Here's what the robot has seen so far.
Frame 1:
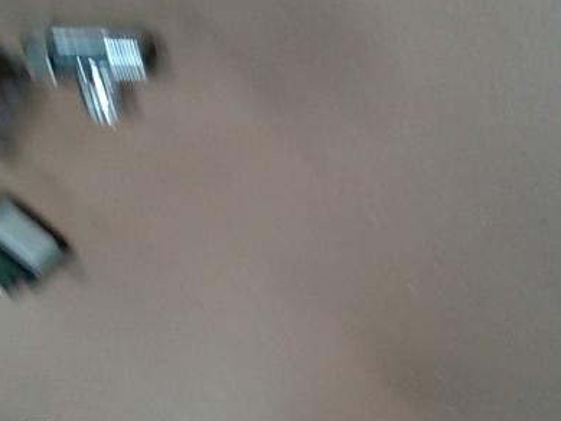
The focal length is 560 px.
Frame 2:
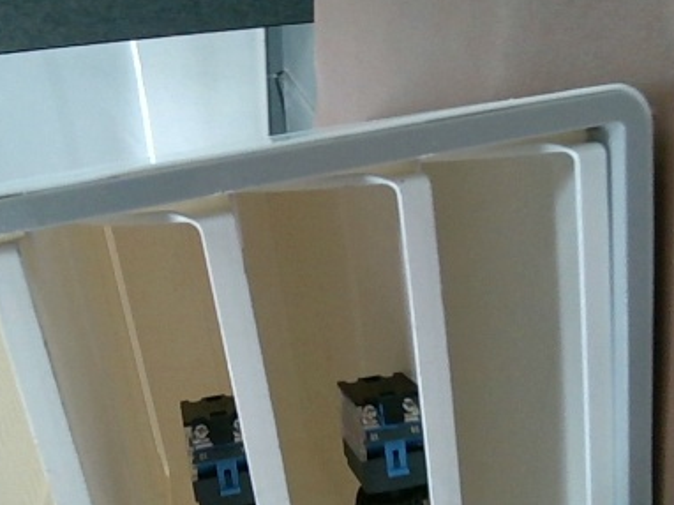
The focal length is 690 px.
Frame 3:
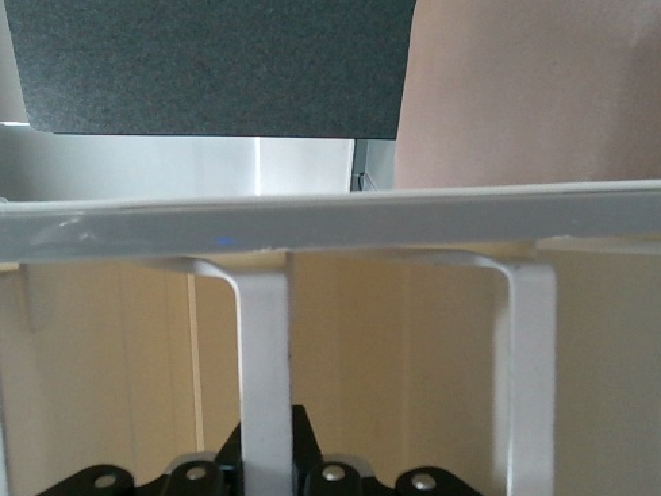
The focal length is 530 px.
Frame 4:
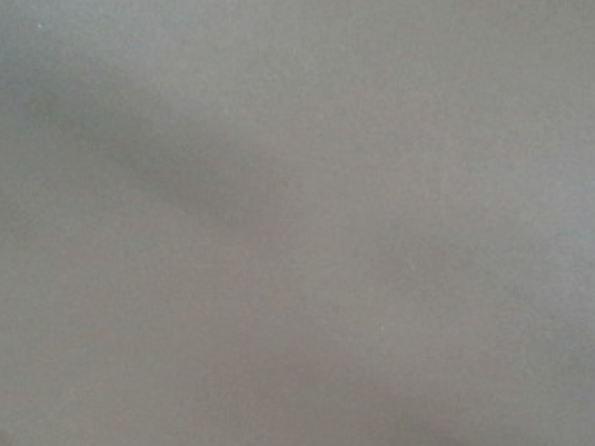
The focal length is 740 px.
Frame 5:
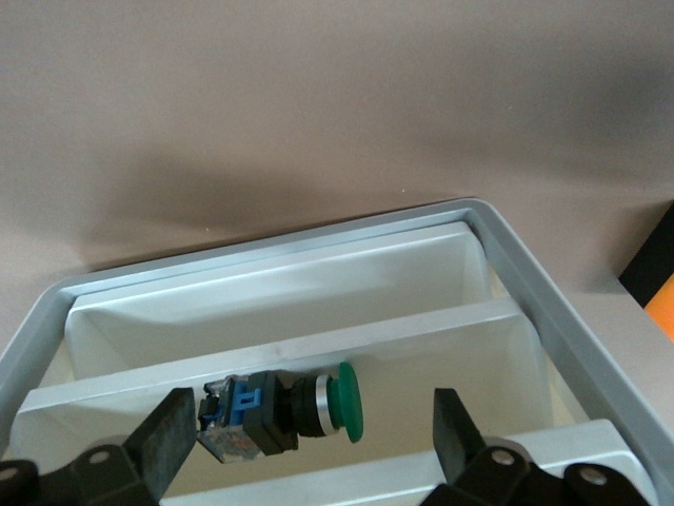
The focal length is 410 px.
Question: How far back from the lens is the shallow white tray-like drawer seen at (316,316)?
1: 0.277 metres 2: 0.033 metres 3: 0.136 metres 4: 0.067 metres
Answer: 1

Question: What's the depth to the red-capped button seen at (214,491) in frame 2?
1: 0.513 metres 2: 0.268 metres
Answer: 2

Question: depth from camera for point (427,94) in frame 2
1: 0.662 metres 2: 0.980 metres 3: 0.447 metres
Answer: 3

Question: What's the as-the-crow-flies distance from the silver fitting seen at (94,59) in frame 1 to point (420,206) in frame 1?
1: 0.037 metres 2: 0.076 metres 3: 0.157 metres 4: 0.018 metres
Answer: 3

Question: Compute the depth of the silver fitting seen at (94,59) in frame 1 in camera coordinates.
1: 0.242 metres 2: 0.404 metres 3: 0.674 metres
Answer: 1

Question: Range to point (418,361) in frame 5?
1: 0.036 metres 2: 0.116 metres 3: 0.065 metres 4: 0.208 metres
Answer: 4

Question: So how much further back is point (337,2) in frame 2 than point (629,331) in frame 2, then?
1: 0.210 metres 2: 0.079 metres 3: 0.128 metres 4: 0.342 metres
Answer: 4

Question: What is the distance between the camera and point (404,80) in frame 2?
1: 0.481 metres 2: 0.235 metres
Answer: 1

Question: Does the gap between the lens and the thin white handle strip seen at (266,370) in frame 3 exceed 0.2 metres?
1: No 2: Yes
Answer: 1

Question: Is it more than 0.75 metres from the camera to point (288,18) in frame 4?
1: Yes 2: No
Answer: 2

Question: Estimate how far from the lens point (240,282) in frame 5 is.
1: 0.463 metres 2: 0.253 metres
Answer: 2

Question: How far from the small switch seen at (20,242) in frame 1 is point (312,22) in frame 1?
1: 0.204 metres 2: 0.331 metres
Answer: 1

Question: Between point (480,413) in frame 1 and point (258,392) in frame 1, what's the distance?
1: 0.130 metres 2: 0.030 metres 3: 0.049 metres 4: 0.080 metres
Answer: 1

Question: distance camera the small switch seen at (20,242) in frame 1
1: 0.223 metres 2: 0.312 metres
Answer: 2

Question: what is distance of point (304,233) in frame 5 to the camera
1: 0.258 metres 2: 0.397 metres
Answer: 1

